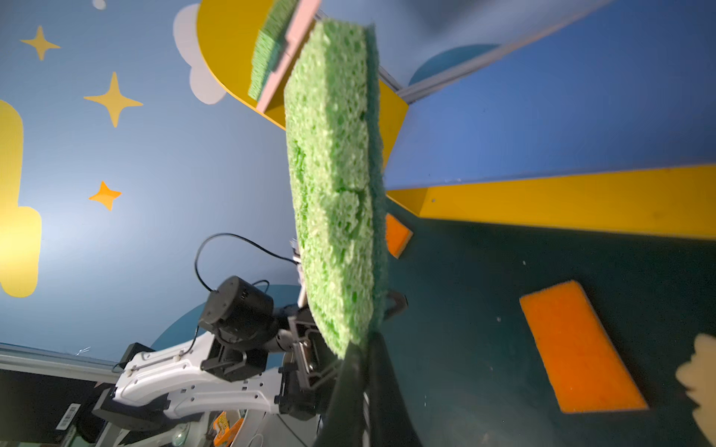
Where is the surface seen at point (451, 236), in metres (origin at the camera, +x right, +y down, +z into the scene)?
(0.183, 0.060, 0.504)

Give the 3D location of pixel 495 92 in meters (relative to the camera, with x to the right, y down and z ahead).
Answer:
(0.197, -0.151, 0.365)

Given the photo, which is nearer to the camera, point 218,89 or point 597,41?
point 597,41

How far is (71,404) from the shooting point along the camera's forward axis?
68.0 centimetres

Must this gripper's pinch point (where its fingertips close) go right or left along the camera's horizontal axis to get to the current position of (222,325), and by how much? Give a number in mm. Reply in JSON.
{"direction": "left", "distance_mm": 153}

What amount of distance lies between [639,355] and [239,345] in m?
0.43

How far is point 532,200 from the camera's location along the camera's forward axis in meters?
0.39

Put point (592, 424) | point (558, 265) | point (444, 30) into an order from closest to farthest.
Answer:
1. point (592, 424)
2. point (558, 265)
3. point (444, 30)

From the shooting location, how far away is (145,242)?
2.110 feet

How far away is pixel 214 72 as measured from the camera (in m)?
0.39

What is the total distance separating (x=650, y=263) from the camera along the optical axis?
270mm

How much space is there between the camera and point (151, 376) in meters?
0.38

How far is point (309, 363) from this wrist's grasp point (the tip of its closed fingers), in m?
0.18

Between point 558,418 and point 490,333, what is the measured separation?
10.5 cm

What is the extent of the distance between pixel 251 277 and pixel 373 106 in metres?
0.80

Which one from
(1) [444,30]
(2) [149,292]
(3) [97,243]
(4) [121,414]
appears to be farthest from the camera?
(2) [149,292]

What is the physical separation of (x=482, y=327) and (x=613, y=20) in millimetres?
385

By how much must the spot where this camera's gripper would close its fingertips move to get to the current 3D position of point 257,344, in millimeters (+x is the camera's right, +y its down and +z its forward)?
(-130, 116, 224)

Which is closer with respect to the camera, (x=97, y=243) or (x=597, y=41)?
(x=597, y=41)

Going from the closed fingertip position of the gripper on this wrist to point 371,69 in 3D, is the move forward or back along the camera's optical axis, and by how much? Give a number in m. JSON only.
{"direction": "back", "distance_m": 0.020}

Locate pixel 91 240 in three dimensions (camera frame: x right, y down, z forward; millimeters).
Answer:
(-641, 81, 599)

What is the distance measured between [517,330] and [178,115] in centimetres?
82.2

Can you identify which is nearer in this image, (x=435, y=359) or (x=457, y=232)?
(x=435, y=359)

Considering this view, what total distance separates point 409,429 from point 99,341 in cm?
92.7

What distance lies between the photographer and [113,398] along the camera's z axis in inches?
14.93

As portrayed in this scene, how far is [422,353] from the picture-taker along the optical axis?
446 mm

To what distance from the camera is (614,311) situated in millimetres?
277
